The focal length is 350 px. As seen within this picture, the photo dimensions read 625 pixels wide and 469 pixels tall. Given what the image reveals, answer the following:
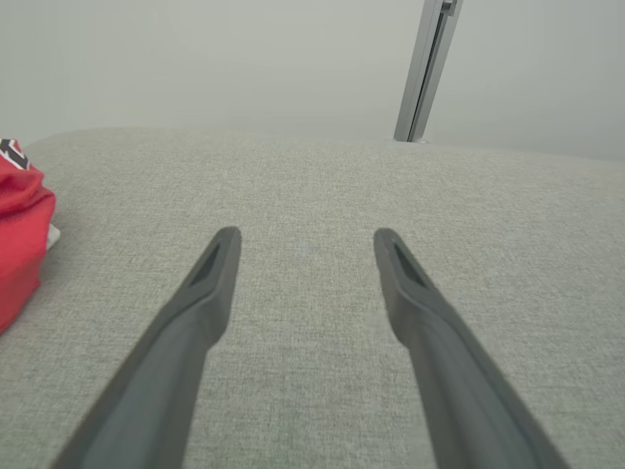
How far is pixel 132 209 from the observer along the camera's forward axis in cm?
26.3

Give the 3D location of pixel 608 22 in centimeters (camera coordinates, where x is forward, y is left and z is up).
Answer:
(55.6, -51.3, 36.6)

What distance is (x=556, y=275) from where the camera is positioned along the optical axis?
22.9 centimetres

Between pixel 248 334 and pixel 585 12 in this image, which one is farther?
pixel 585 12

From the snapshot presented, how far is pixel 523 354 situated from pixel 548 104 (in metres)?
0.659

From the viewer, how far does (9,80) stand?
0.657 metres

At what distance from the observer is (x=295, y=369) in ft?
0.572

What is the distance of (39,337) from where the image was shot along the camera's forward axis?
0.182 m

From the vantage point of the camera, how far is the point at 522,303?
0.687ft

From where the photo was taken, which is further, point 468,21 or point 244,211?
point 468,21

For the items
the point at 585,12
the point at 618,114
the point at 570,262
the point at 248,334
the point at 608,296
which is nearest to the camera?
the point at 248,334

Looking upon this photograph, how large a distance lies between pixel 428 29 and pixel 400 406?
616 millimetres

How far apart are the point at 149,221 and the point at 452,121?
2.050 feet

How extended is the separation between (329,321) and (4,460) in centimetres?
15.1

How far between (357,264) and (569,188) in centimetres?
24.7

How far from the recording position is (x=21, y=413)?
0.508 ft

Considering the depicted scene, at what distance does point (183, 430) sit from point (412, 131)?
2.327ft

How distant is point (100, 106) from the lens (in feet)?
2.234

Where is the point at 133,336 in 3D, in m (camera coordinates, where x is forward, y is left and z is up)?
(0.184, 0.092, -0.052)

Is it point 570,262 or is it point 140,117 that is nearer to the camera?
point 570,262

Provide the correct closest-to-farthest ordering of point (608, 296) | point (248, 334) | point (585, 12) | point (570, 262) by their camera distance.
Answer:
point (248, 334) < point (608, 296) < point (570, 262) < point (585, 12)

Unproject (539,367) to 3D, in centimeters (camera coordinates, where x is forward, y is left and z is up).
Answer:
(18.0, -11.7, -6.9)

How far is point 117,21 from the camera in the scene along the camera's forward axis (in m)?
0.584
